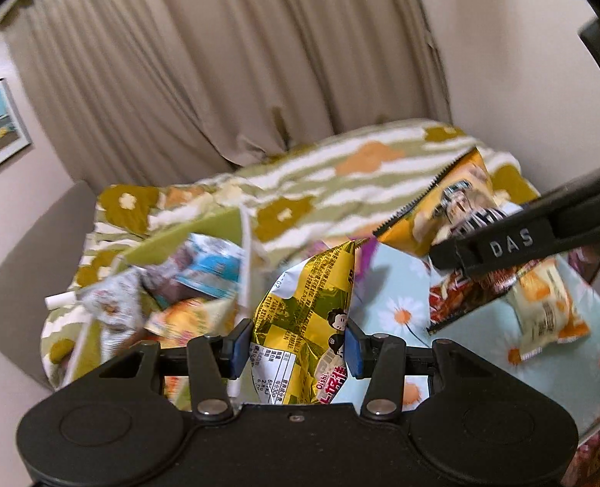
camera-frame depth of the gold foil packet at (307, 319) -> 127 mm, roughly.
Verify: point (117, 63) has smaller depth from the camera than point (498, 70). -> no
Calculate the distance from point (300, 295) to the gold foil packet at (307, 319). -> Best guess: 12 mm.
